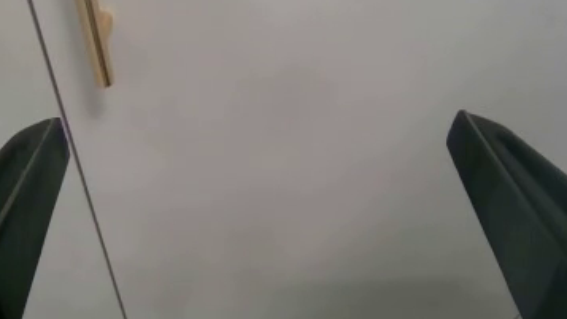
the point at (69, 34) observed depth: 10 in
the point at (218, 151) camera distance: 13 in
3D distance between the point at (224, 253) and the point at (399, 78): 8 in
distance the point at (69, 34) to the point at (312, 169): 7 in
